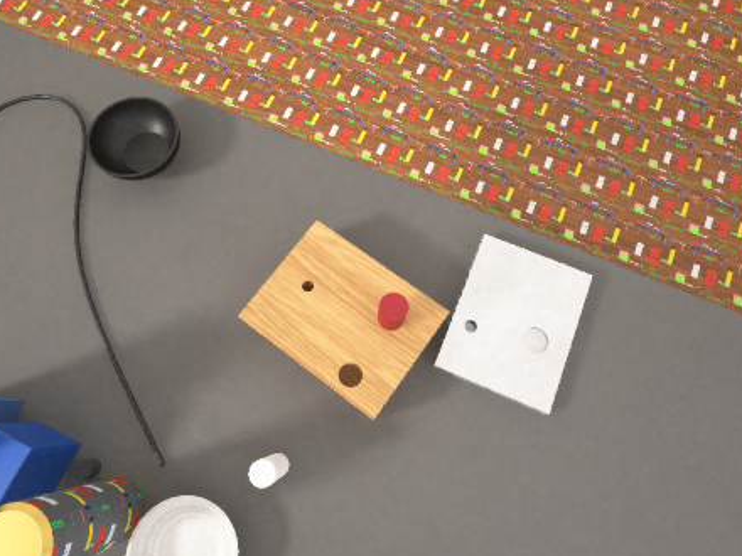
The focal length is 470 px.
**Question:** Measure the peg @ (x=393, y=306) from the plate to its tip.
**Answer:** 41 millimeters.

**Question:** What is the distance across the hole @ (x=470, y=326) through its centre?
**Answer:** 12 millimeters.

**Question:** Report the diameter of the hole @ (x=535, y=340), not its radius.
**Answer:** 25 millimeters.

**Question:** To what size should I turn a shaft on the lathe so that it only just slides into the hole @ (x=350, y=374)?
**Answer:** 21 millimeters.

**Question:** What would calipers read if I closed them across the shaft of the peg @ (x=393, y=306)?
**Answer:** 24 millimeters.

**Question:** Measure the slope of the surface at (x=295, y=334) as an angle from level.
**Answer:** 0°.

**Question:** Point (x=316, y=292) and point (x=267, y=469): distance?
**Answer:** 151 millimeters.

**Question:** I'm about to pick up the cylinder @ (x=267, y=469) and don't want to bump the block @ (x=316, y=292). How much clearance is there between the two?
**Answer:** 72 millimeters.

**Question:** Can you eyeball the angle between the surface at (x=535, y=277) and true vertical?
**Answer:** 90°.

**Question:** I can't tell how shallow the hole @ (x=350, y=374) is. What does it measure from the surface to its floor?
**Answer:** 21 millimeters.

